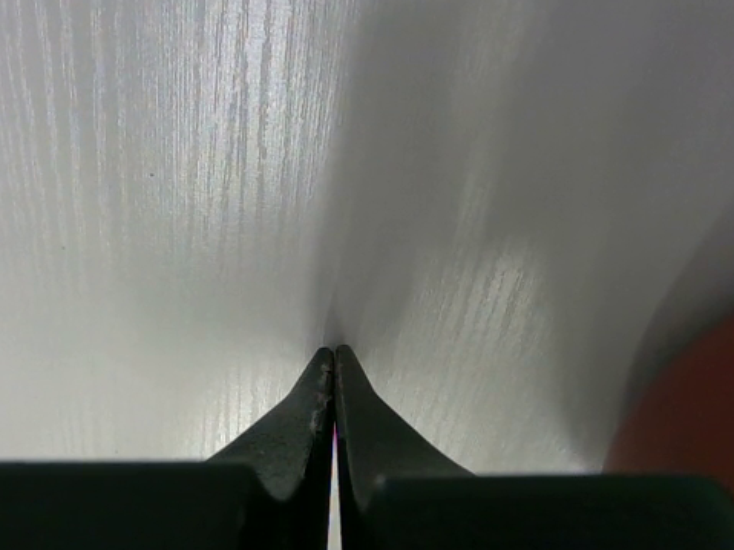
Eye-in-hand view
[request] Which is nearest the camera out of the point at (405,5) and the point at (192,224)?
[reply] The point at (405,5)
[request] Give me the range from the camera to the point at (512,74). [centimeters] Round it.
[reply] 11 cm
[request] From the camera's viewpoint, is the point at (331,412) closer in than the point at (425,357)?
[reply] Yes
[request] The point at (166,170) or the point at (115,425), which one's closer?
[reply] The point at (166,170)
[request] Give an estimate of the distance between the point at (166,170) and the point at (512,74). [centimeters] Round it.
[reply] 7 cm
[request] Say how far the point at (425,357) is from the point at (405,5). [centimeters] Round it.
[reply] 8 cm
[request] In three-dimensional space, how far apart are the point at (115,425) and the point at (331,412)? [centimeters] Round it.
[reply] 9 cm
